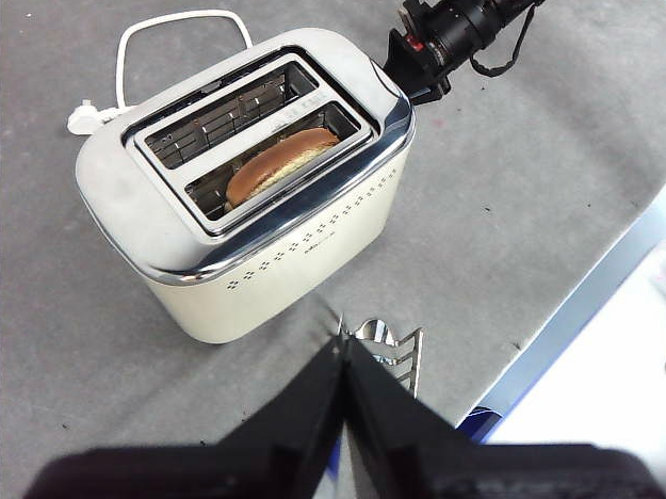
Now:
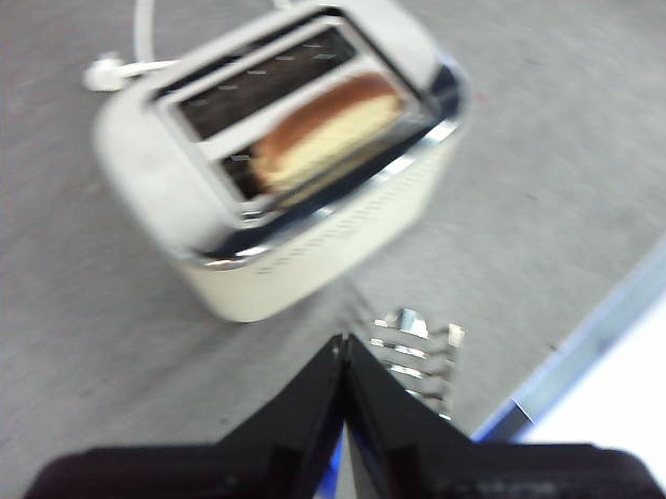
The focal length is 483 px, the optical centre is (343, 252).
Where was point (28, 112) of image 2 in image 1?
[8, 158]
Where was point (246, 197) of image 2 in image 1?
[214, 217]
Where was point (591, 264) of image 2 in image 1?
[548, 267]
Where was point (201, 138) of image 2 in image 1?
[173, 165]
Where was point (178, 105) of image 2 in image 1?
[152, 137]
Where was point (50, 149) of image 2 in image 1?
[31, 191]
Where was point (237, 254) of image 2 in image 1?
[205, 268]
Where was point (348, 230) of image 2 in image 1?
[313, 244]
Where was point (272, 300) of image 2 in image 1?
[246, 316]
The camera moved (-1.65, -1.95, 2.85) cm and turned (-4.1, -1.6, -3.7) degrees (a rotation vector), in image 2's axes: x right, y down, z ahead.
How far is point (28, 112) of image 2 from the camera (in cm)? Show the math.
Same point in image 1: (8, 158)
Lens distortion: small
Corrected for the turn = (8, 158) rotated by (4.1, 1.6, 3.7) degrees = (30, 103)
Parallax in y = 103 - 112 = -9 px, too small to triangulate
Depth: about 52.3 cm
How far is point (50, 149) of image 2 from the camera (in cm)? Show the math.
Same point in image 1: (31, 191)
Lens distortion: small
Corrected for the turn = (31, 191) rotated by (4.1, 1.6, 3.7) degrees = (52, 137)
Parallax in y = 137 - 149 = -12 px
Pixels from centre = 137 - 252 = -115 px
Depth = (focal length * move down - pixels from centre * move ahead) / parallax = (483 * (-1.95) - (-115) * 2.85) / (-12) = (-941.85 - (-327.75)) / (-12) = -614.1 / (-12) = 51.2 cm
